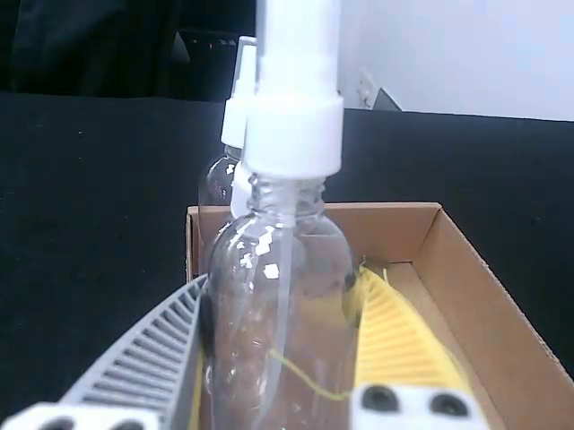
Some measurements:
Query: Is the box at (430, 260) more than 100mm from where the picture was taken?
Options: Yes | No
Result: Yes
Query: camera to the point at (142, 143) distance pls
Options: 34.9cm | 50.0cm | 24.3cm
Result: 34.9cm
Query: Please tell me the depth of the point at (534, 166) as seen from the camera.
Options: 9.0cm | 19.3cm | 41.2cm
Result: 41.2cm
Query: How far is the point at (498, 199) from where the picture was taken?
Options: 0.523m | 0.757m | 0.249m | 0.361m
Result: 0.361m
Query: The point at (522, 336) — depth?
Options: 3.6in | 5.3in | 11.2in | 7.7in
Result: 7.7in
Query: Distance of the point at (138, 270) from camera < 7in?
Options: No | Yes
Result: No
